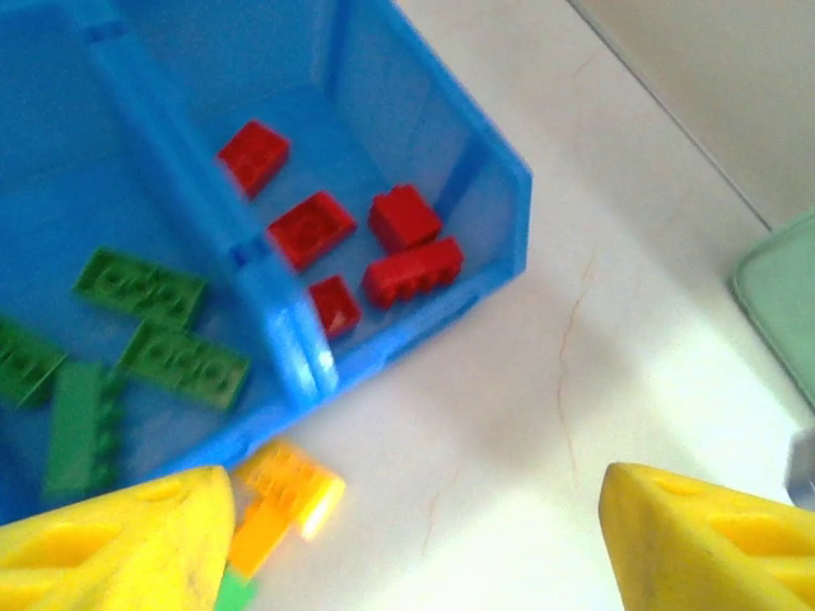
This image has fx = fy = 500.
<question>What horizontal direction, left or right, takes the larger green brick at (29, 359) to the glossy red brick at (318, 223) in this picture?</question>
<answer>right</answer>
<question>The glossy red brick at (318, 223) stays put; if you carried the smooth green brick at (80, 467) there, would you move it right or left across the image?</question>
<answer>right</answer>
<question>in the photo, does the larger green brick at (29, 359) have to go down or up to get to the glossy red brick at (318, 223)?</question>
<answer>up</answer>
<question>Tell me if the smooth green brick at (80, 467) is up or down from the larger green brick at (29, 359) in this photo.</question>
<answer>down</answer>
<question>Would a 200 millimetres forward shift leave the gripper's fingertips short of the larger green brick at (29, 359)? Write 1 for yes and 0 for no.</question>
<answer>0</answer>
